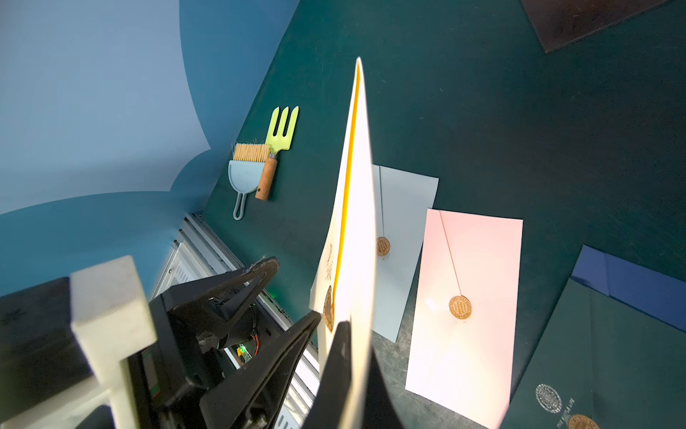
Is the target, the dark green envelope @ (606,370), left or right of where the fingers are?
right
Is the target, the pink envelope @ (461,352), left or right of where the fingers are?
right
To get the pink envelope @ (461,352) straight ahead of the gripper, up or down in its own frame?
down
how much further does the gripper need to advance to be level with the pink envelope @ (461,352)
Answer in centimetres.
12.4 centimetres
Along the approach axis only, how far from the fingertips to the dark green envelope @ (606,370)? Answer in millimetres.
81 millimetres
